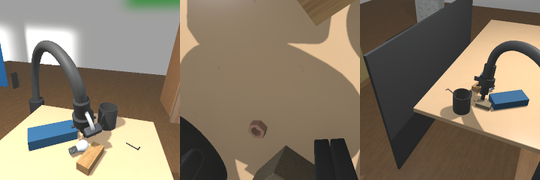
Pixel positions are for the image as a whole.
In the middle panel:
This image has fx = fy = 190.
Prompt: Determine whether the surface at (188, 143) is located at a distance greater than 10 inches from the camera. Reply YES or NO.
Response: NO.

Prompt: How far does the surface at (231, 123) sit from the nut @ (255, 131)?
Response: Roughly 1.9 centimeters.

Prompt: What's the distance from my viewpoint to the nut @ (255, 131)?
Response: Roughly 11.2 centimeters.

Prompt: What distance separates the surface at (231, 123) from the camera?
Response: Roughly 12.0 centimeters.

